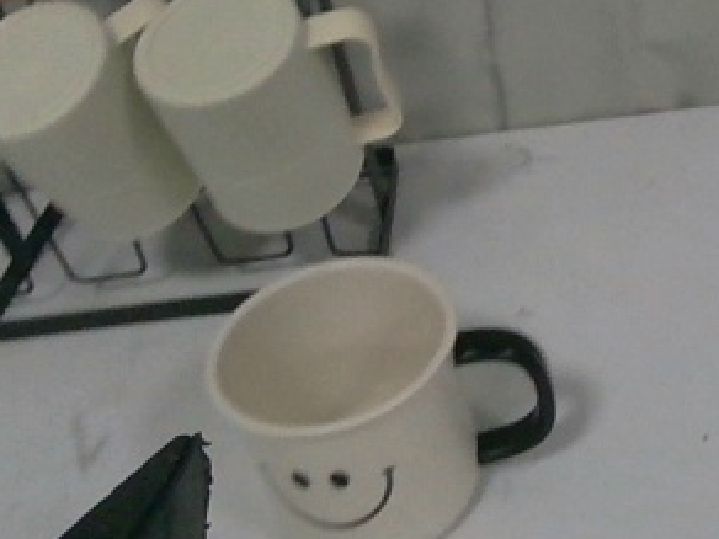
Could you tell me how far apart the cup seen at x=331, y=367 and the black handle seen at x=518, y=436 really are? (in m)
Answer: 0.086 m.
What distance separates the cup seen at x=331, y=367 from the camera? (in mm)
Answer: 421 mm.
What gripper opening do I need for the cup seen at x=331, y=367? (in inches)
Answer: 4.1 in.
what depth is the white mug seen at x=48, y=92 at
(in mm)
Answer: 417 mm.
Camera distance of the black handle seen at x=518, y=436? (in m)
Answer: 0.397 m.
